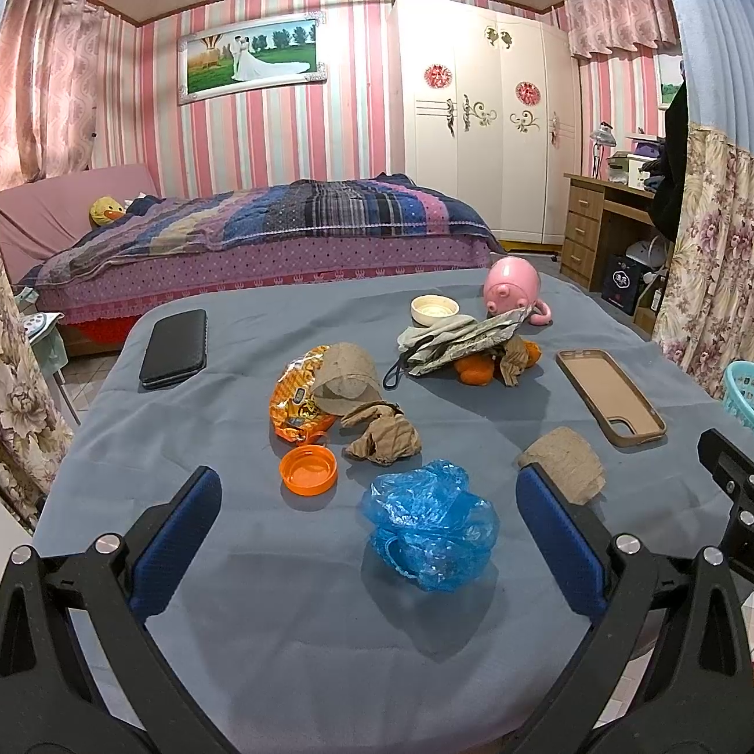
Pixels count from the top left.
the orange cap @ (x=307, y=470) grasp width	41 millimetres.
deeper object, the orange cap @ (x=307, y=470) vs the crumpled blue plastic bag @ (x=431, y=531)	The orange cap.
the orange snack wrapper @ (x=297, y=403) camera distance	300 millimetres.
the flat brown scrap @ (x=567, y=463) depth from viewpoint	211 millimetres.
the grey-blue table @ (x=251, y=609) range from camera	160 millimetres.
